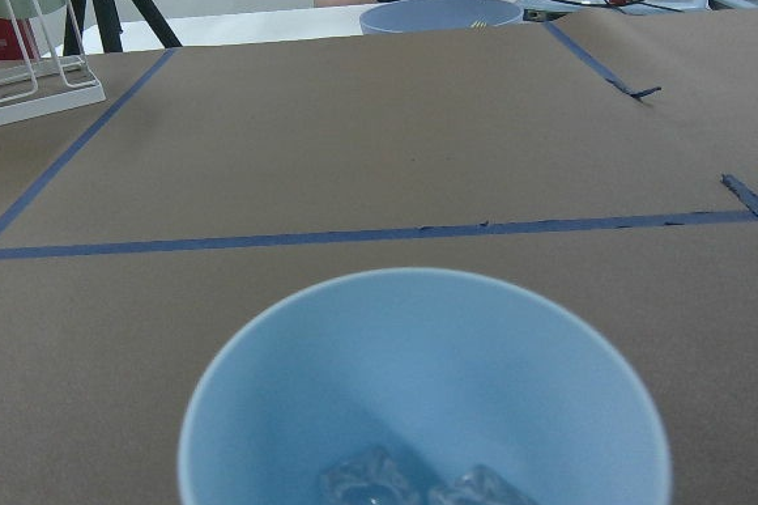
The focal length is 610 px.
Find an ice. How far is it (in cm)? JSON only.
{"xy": [367, 484], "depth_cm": 18.1}
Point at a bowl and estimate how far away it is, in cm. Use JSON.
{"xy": [448, 12], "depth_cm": 82.0}
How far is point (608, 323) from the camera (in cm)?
23.9
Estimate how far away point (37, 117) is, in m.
0.506
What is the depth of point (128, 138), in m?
0.449
